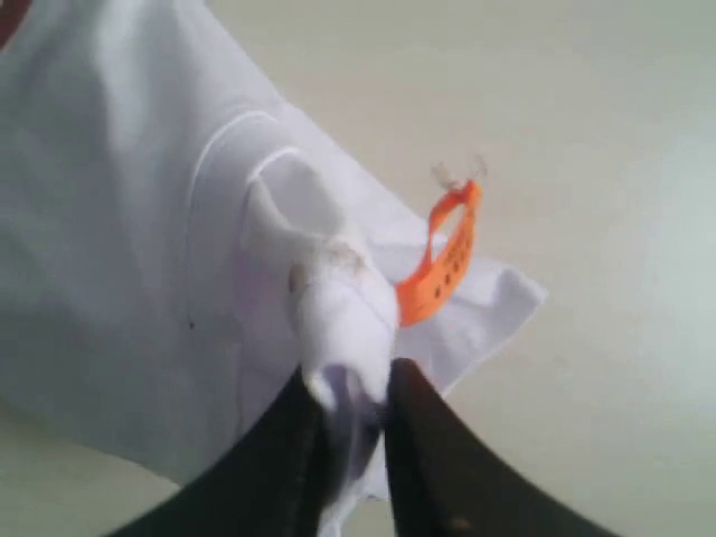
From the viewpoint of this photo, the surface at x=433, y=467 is 7.7 cm away.
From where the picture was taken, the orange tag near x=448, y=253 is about 32.9 cm away.
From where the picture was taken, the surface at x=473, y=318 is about 33.5 cm away.
